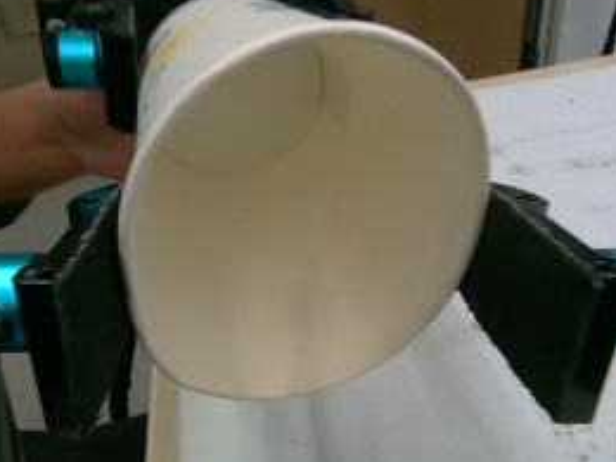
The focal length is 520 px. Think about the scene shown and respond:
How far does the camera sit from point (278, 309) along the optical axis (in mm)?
112

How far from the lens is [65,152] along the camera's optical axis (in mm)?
293

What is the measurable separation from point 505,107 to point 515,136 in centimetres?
6.8

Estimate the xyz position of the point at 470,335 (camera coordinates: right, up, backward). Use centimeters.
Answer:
(7.4, -4.8, -24.2)

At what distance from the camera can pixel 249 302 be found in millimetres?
110

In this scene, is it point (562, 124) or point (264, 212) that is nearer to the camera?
point (264, 212)

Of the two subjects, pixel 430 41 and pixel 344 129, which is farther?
pixel 430 41

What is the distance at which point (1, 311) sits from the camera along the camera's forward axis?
2.92 inches

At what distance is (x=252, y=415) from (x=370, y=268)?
12.5 cm

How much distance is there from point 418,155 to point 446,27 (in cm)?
191.0

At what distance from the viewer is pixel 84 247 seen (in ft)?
0.245

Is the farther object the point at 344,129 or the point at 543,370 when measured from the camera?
the point at 344,129

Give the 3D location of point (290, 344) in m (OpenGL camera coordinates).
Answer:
(-0.004, -0.024, -0.107)

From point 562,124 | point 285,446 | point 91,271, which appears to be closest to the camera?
point 91,271

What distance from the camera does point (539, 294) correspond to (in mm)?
84

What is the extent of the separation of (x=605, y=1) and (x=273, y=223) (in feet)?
6.947

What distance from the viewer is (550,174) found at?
36.8 cm

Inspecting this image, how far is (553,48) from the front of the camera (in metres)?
1.965

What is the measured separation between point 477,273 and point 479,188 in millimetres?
17

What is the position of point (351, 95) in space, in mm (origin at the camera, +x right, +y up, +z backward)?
(9, 30, -116)

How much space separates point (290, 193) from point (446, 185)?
1.90 inches

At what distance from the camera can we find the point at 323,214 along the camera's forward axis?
130mm

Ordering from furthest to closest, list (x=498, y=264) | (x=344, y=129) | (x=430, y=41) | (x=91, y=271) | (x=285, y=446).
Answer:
(x=430, y=41), (x=285, y=446), (x=344, y=129), (x=498, y=264), (x=91, y=271)
